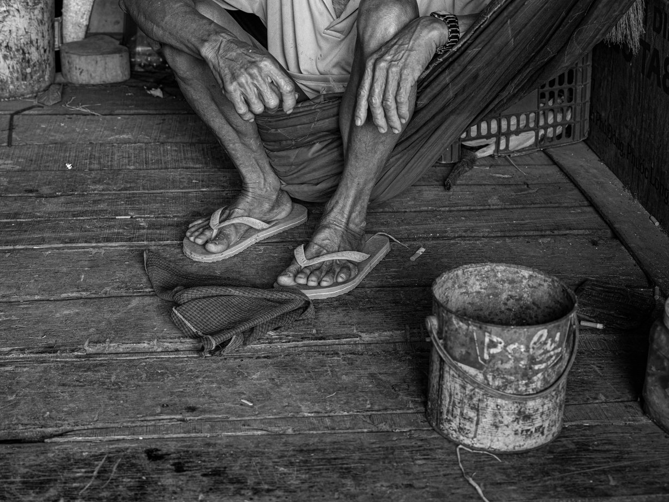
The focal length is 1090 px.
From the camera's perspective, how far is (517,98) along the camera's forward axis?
2523 mm

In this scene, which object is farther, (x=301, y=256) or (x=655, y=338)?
(x=301, y=256)

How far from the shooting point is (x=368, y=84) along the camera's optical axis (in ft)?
7.26

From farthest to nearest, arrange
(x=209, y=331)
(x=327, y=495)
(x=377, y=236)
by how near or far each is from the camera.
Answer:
(x=377, y=236) → (x=209, y=331) → (x=327, y=495)

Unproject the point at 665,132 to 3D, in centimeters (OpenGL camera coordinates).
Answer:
(80, 29, -266)

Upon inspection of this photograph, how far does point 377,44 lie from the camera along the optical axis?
2.31 metres

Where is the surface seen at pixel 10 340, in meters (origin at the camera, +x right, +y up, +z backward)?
(-0.65, -0.18, -2.20)

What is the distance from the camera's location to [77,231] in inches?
106

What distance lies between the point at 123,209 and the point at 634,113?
1366 millimetres

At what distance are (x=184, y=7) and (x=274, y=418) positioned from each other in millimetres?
996

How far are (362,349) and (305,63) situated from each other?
815 mm

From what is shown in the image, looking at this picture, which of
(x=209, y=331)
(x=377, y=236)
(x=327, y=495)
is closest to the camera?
(x=327, y=495)

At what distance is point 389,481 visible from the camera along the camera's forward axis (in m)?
1.81

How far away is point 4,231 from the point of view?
2.69m

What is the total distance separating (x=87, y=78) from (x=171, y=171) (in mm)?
1007

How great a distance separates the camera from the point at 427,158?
2.55m

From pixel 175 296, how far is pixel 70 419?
1.47 ft

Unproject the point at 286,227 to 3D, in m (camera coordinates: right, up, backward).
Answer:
(-0.12, 0.06, -2.69)

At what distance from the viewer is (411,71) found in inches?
86.4

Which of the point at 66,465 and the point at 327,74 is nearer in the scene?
the point at 66,465

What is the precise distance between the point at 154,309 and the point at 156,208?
1.87ft

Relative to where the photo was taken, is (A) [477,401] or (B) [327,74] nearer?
(A) [477,401]

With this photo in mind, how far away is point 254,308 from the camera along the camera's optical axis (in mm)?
2275
